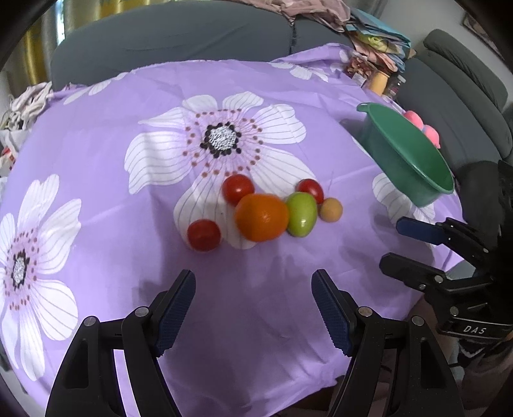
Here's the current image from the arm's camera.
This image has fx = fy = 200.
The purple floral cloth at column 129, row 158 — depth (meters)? 0.168 meters
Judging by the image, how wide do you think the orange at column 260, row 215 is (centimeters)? 4.4 centimeters
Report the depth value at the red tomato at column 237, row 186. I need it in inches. 7.0 inches
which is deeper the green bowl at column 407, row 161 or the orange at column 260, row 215 The green bowl
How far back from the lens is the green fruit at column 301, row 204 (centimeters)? 17.3 centimeters
